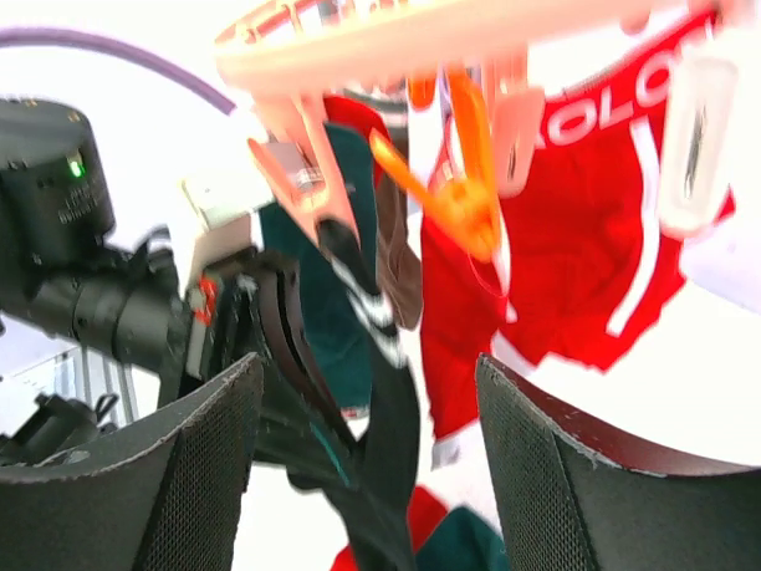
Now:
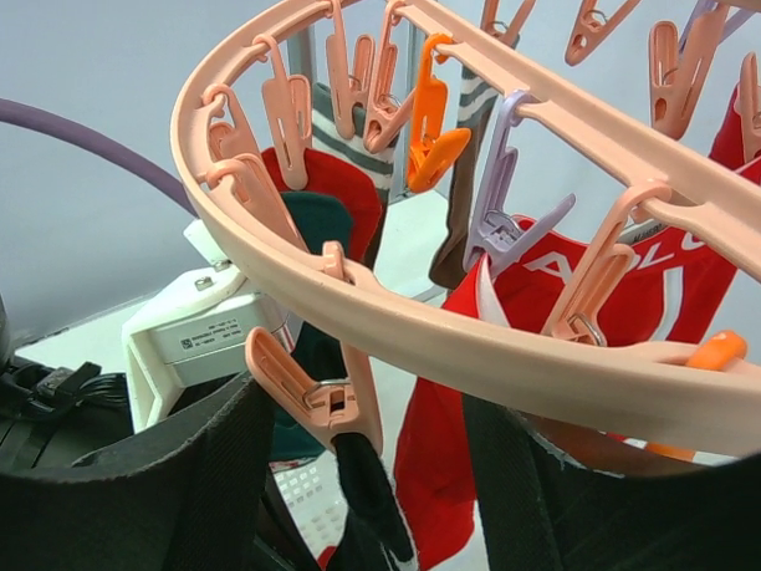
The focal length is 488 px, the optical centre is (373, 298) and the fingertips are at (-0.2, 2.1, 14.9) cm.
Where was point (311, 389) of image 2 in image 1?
[295, 185]
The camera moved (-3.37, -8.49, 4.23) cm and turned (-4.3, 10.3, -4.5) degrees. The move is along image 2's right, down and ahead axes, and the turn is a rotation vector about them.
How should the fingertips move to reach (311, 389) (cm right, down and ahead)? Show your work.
Same point in image 1: (295, 185)
Lens distortion: small
Without the rotation = (295, 185) rotated by (4.3, -10.3, 4.5) degrees = (210, 130)
Disparity in y = 130 - 389 = -259 px
Pixels from centre = 130 - 298 = -168 px
Depth = (focal length * move down - pixels from centre * move ahead) / disparity = (488 * (-8.49) - (-168) * 4.23) / (-259) = (-4143.12 - (-710.64)) / (-259) = -3432.48 / (-259) = 13.3 cm
Right of the camera = (x - centre x) * depth / focal length = (311 - 373) * 13.3 / 488 = -1.7 cm
Down from the camera = (y - centre y) * depth / focal length = (389 - 298) * 13.3 / 488 = 2.5 cm
Offset = (right, down, depth) - fingertips = (-1.7, 2.5, 13.3) - (-0.2, 2.1, 14.9) = (-1.5, 0.4, -1.6) cm
Would the fingertips close on that exact spot? maybe
